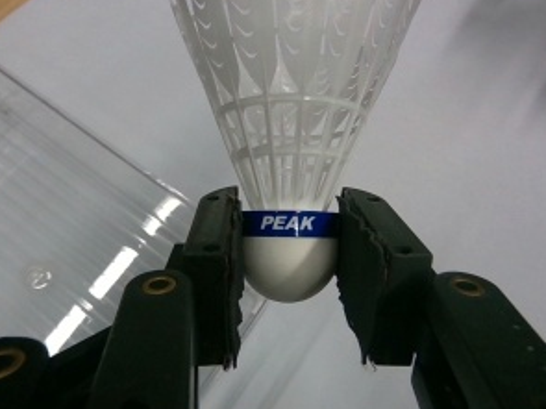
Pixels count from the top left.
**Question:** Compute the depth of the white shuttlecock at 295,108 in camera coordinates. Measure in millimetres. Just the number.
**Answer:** 88

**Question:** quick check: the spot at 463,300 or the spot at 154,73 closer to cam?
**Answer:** spot at 463,300

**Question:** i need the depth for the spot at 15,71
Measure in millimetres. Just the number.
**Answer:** 298

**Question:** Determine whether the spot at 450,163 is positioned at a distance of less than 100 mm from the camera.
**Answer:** no

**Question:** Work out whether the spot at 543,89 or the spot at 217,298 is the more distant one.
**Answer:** spot at 543,89

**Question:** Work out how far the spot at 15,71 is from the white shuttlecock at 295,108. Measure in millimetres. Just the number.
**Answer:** 305

